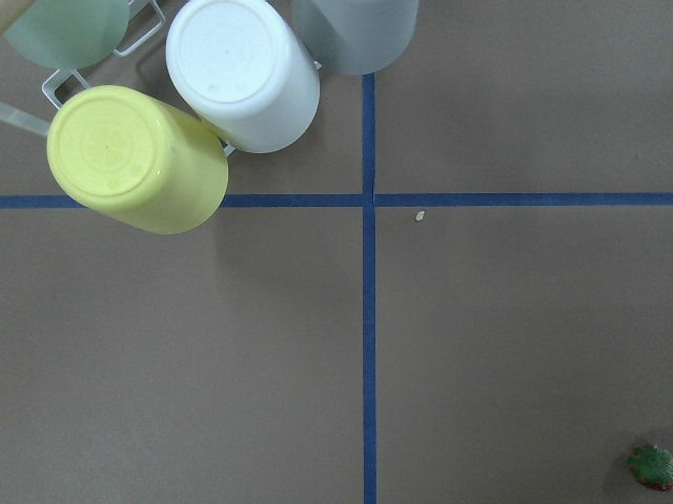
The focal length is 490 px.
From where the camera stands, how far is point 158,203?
0.759 ft

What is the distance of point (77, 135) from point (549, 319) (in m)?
0.334

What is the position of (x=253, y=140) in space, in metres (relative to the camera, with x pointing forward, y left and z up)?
(0.264, 0.045, 0.062)

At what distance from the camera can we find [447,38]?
1.213 ft

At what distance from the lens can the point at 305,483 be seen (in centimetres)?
37.6

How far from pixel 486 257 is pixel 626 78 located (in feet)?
0.565

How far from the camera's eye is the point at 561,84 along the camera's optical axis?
1.212 ft

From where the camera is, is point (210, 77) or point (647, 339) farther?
point (647, 339)

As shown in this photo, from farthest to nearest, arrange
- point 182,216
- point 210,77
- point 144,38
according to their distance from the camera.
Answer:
point 144,38, point 182,216, point 210,77

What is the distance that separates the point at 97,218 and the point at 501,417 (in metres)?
0.344

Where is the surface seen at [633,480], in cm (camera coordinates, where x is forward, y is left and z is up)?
(37.5, -22.9, -17.4)

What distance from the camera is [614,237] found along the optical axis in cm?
37.1

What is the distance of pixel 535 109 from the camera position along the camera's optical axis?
37.0 cm

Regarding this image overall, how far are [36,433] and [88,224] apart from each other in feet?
0.551

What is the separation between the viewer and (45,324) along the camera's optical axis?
0.376 m

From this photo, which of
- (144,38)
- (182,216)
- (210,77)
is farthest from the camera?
(144,38)

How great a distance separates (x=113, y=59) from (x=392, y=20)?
9.21 inches

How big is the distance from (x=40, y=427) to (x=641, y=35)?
0.551 m

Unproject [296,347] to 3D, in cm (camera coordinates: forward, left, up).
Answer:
(37.5, 3.1, -7.1)

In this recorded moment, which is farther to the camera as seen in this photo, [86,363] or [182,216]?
[86,363]

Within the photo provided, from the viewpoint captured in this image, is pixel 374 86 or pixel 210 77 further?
pixel 374 86

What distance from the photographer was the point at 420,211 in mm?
372

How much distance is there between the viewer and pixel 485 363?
0.373 meters
